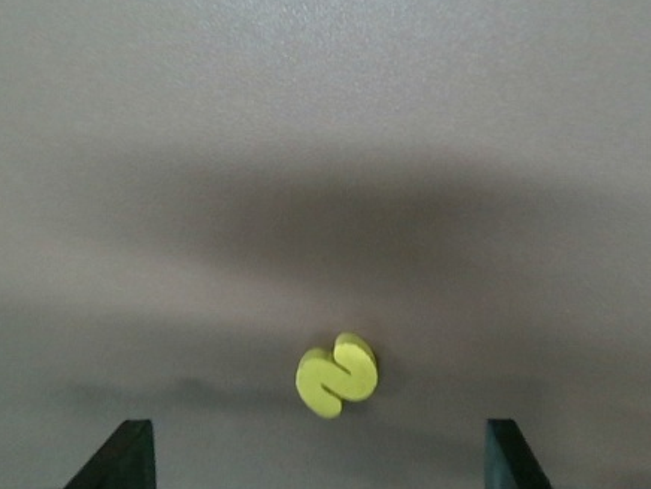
Query: Measured from the camera, is the spot at (288,129) farther than the spot at (351,456)?
Result: No
Query: Range to the spot at (279,160)? In meters, please.
Result: Around 0.165 m
Query: Can you tell if the spot at (627,408) is more than 0.3 m away from the camera?
Result: No
Query: Report the depth value at the spot at (559,172). In meters, please.
Result: Around 0.162 m
Query: Measure the spot at (288,129) to the spot at (351,456), straight line. In meters, please.
Result: Around 0.106 m
Query: what is distance of the spot at (127,72) to the camera
In meters, please.
Result: Around 0.161 m
Query: At what distance from the camera does the spot at (448,74) appear? In meters, please.
Result: Around 0.156 m
